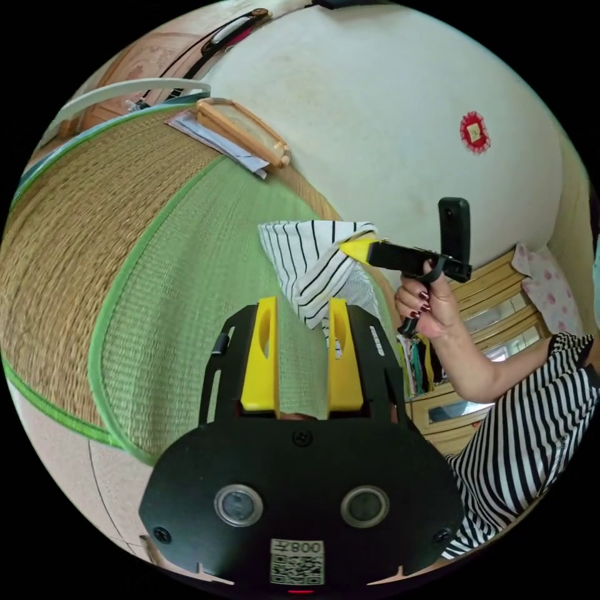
Question: The spot at <289, 302> closer than the spot at <270, 390>? Reply YES or NO.
Answer: NO

Question: How far off is the spot at <401, 430> from whoever took this picture? Report lengths in centimeters. Just the number.
Answer: 4.6

Question: The spot at <299, 404> closer than the spot at <336, 404>? Reply YES or NO.
Answer: NO

Question: If I'm looking through this camera, how far away is the spot at <227, 379>? Report lengths in centimeters. Just the number.
Answer: 7.0

